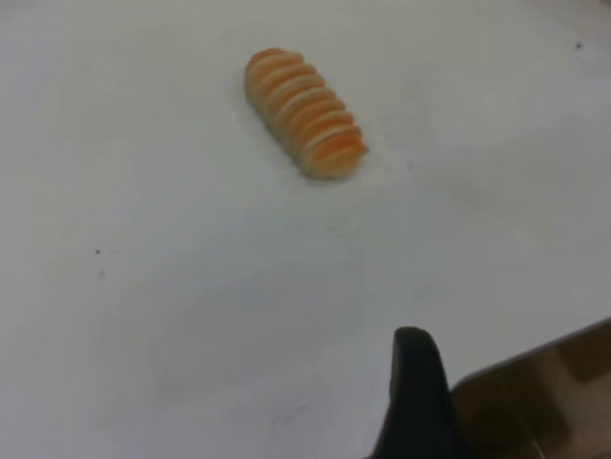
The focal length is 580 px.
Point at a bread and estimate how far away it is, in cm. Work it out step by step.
Location: (305, 113)
Opposite edges: (274, 137), (332, 90)
Span in pixels = √((332 − 274)² + (137 − 90)²) = 75 px
Physical span ≈ 6.5 cm
Distance from the camera = focal length × physical span / span in pixels = 580 × 6.5 / 75 = 50.3 cm
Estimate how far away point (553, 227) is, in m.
0.472
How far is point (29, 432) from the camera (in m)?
0.417
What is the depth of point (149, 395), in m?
0.424
